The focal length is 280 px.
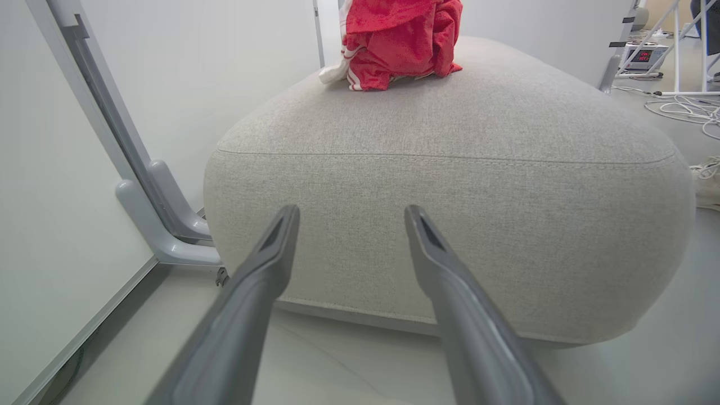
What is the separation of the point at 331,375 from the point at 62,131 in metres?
0.552

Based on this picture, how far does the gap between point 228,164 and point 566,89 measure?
416mm

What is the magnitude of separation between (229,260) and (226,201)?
10.3cm

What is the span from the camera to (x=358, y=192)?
0.928 feet

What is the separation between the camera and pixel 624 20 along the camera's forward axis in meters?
1.041

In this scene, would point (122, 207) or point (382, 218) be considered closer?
point (382, 218)

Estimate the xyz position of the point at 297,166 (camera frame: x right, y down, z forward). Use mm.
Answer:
(-68, -30, 300)

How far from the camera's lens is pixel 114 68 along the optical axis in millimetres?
459

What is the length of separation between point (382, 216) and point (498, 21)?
1246mm

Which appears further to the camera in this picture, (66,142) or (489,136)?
(66,142)

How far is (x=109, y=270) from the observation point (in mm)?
466

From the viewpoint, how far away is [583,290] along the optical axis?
0.268 metres

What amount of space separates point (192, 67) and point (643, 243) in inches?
32.54

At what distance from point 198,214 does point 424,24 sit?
2.124 feet

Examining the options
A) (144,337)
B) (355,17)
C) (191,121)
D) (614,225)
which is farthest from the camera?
(191,121)

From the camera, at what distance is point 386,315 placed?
14.42 inches

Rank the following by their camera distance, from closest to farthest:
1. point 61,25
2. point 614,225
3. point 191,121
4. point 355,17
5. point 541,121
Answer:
1. point 614,225
2. point 541,121
3. point 355,17
4. point 61,25
5. point 191,121

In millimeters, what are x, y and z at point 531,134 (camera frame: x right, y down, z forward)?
(164, -57, 261)

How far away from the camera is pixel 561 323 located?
30.0cm

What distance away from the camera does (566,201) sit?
0.240 meters

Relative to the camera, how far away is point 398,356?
0.436 meters

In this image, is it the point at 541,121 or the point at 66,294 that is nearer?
the point at 541,121

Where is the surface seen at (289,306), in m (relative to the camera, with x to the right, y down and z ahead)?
(-0.113, 0.181, 0.436)
